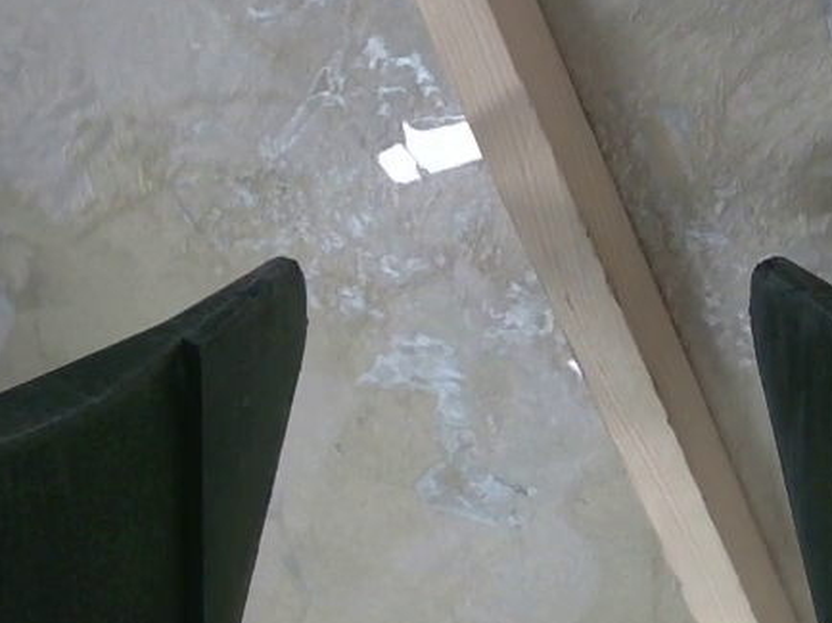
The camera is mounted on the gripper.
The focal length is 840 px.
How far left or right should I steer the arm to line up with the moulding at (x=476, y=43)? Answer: Left: 1.0 cm.
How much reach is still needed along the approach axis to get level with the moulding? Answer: 3.9 cm.
